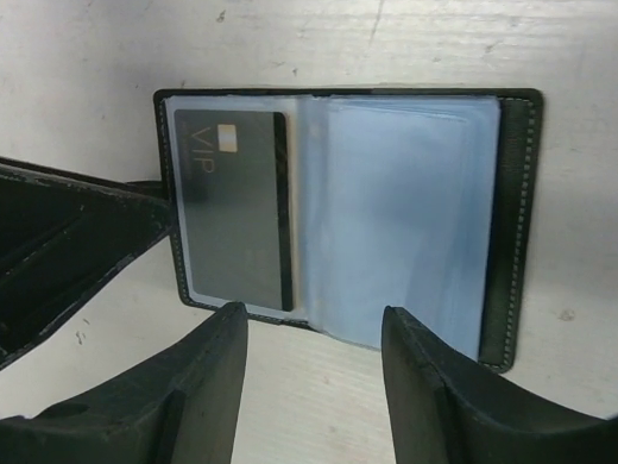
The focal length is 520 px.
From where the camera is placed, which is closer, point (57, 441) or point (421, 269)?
point (57, 441)

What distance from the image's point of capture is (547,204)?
174 millimetres

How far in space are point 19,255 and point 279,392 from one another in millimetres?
137

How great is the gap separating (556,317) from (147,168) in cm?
18.9

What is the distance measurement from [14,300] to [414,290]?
138mm

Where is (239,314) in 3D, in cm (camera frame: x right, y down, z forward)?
(-1.8, 2.1, 13.1)

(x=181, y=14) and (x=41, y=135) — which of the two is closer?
(x=181, y=14)

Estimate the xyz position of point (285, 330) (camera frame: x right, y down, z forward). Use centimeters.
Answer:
(-1.1, 4.6, 24.0)

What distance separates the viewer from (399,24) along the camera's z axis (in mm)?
178

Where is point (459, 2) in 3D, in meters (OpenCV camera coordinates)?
(0.049, -0.074, 0.168)

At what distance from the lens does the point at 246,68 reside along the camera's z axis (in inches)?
8.24

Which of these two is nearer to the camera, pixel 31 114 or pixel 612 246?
pixel 612 246

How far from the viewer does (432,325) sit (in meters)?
0.19

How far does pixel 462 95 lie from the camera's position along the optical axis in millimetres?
174

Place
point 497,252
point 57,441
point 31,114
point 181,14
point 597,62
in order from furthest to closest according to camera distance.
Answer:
1. point 31,114
2. point 181,14
3. point 497,252
4. point 597,62
5. point 57,441

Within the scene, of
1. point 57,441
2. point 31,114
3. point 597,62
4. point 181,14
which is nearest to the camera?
point 57,441

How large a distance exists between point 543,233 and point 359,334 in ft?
0.27

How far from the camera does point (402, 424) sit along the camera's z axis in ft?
0.35

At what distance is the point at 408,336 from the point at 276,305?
121 millimetres

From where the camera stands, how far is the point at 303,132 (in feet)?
0.66

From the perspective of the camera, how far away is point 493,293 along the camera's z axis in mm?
183

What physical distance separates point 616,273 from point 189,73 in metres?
0.18

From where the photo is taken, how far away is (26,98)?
10.64 inches
